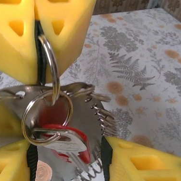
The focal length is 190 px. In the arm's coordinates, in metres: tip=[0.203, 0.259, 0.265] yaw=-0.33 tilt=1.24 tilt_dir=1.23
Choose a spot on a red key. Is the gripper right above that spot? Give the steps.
Red key: pixel (70, 144)
Spot straight below the gripper: (69, 146)
Offset right in the image: about 0.000 m
Offset up in the image: about 0.001 m
Image right, in the arm's axes = (cos(yaw), sin(yaw)) = (cos(-0.33), sin(-0.33)) = (0.946, -0.324)
Image up, in the arm's axes = (-sin(yaw), cos(yaw)) = (0.324, 0.946)
Move = offset right * image right + offset up * image up = 0.000 * (0.946, -0.324) + 0.001 * (0.324, 0.946) = (0.000, 0.001) m
Goal = tip + move = (0.203, 0.259) + (0.000, 0.001) = (0.203, 0.260) m
Length of the move = sqrt(0.000^2 + 0.001^2) = 0.001 m
Lined up (within 0.02 m)? 0.001 < 0.02, so yes
